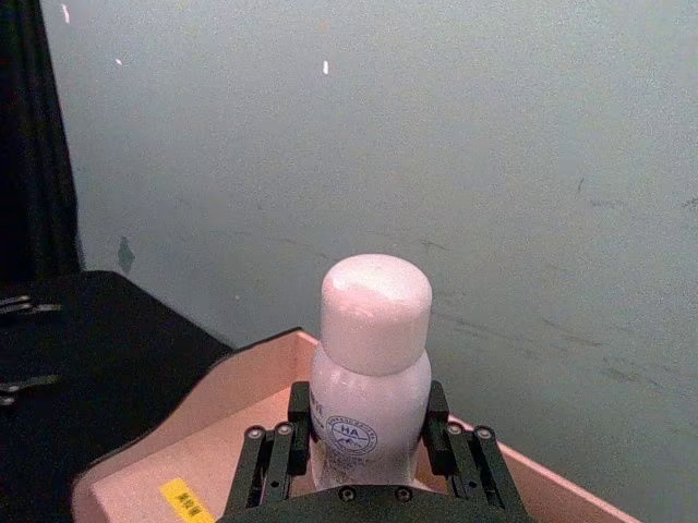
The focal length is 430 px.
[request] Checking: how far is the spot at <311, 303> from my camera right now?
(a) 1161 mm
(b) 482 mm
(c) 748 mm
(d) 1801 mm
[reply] (b) 482 mm
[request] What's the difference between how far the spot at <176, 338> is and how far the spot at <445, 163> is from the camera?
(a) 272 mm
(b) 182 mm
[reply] (a) 272 mm
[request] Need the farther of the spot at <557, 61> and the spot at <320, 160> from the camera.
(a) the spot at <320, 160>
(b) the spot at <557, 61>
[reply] (a) the spot at <320, 160>
